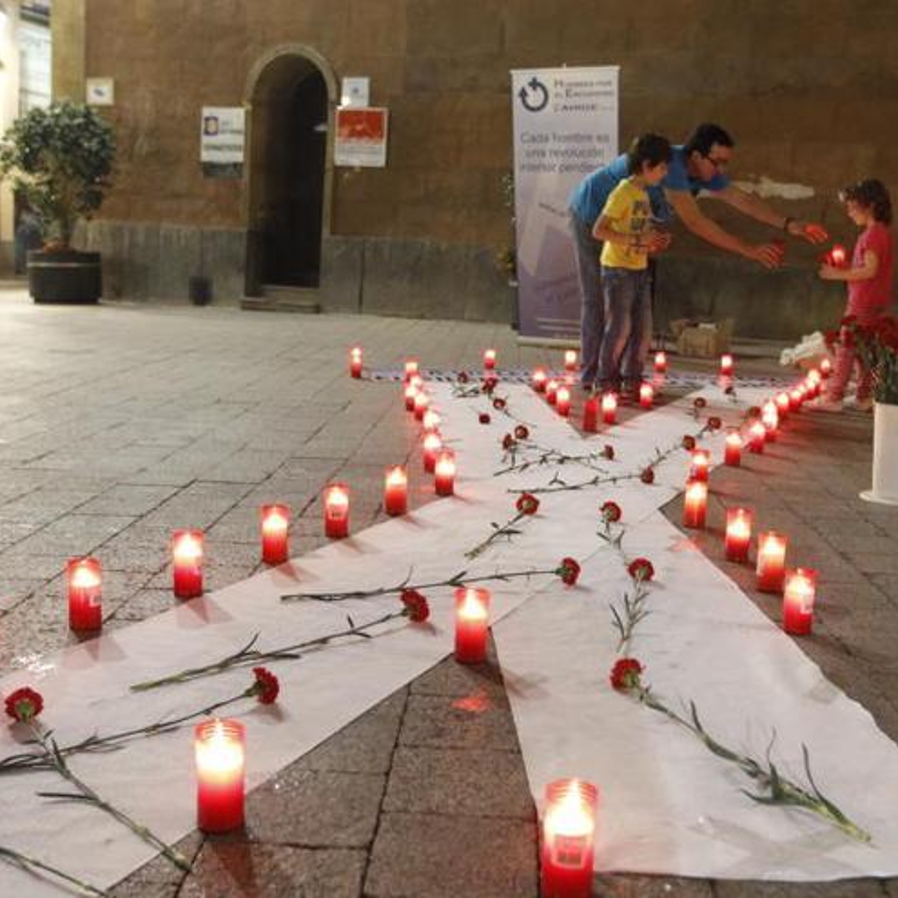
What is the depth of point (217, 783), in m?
1.874
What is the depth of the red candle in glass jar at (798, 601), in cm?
307.2
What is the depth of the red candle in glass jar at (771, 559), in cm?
345.9
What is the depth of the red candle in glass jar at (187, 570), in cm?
313.1
